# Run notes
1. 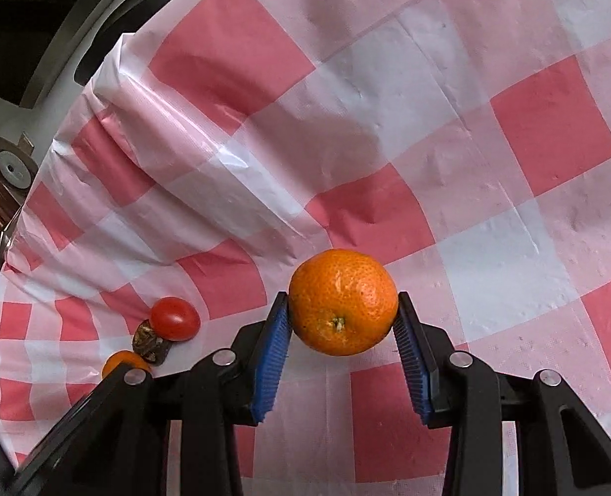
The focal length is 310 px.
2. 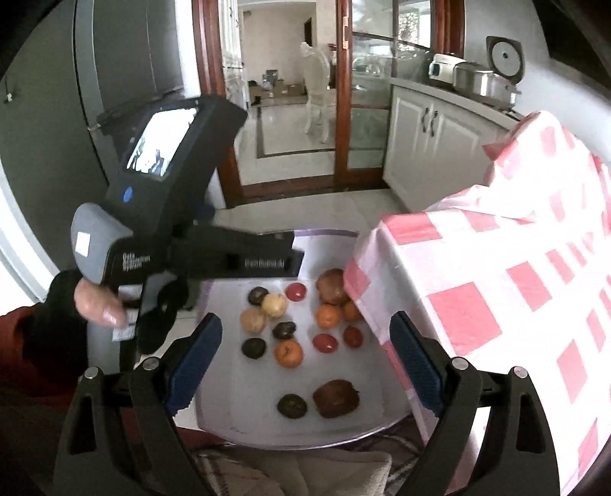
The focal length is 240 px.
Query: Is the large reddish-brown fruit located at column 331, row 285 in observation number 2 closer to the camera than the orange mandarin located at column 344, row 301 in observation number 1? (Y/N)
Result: N.
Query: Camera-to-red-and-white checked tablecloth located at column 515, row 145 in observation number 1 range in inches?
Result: 4.4 inches.
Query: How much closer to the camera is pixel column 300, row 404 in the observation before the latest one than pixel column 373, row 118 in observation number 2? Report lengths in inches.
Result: 46.4 inches.
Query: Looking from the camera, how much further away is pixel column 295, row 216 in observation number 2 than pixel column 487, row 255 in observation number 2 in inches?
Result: 45.7 inches.
